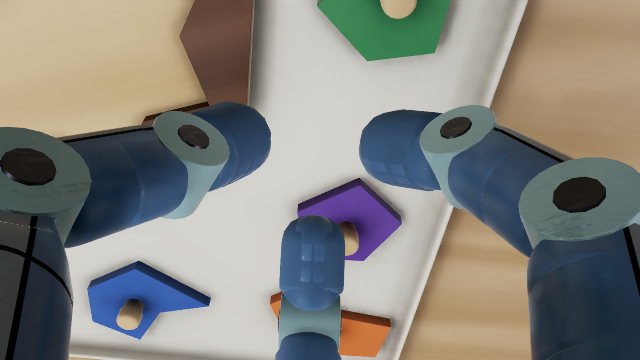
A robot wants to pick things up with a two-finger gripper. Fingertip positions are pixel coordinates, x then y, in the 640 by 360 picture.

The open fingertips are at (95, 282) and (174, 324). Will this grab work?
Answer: Yes

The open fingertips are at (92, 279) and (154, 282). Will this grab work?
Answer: No

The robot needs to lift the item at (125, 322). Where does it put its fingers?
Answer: [[106, 298], [160, 315]]

